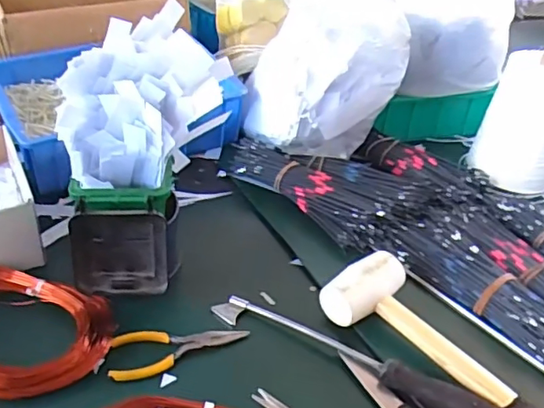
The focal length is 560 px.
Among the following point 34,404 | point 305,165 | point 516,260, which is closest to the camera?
point 34,404

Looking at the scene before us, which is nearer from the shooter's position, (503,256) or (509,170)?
(503,256)

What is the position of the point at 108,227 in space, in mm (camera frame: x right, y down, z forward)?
(-143, 21, 481)

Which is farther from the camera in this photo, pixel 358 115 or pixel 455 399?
pixel 358 115

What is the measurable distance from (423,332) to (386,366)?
55 mm

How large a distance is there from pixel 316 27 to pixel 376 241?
30.9 cm

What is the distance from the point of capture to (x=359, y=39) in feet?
2.32

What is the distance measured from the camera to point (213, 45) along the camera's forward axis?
951 millimetres

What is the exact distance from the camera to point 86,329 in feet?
1.58

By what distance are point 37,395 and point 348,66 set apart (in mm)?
506

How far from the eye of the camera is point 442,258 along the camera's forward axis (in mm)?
586

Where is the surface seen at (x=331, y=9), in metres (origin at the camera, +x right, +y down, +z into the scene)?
(0.081, -0.264, 0.762)

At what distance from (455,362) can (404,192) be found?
24.9cm

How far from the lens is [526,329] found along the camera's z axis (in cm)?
52.1

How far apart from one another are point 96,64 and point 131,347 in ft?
0.81

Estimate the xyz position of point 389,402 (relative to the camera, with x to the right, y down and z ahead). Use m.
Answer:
(0.096, 0.162, 0.460)

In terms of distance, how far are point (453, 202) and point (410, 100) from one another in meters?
0.19

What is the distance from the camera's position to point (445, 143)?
0.86 metres

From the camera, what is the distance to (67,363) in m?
0.46

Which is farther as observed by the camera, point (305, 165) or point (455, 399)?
point (305, 165)

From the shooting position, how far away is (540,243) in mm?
636

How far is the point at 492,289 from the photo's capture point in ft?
1.81

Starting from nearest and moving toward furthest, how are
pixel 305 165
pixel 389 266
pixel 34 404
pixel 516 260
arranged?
pixel 34 404, pixel 389 266, pixel 516 260, pixel 305 165
